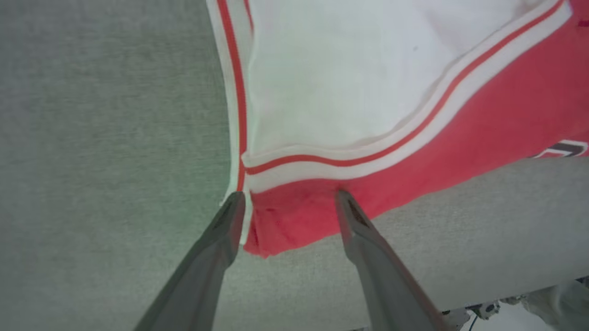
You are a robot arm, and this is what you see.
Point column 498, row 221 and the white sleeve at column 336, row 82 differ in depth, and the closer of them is the white sleeve at column 336, row 82.
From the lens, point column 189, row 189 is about 0.121m away.
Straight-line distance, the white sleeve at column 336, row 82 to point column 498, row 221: 0.150m.
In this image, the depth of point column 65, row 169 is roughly 0.111m.
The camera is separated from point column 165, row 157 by 0.115m.
